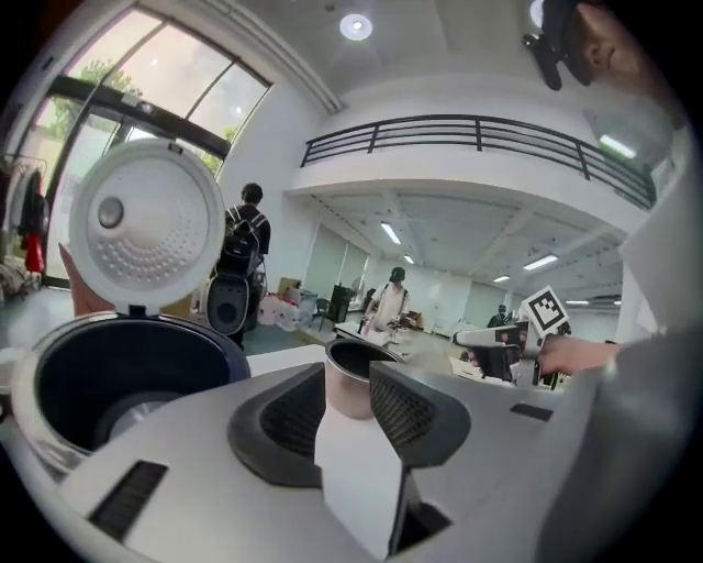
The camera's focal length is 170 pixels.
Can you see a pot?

Yep.

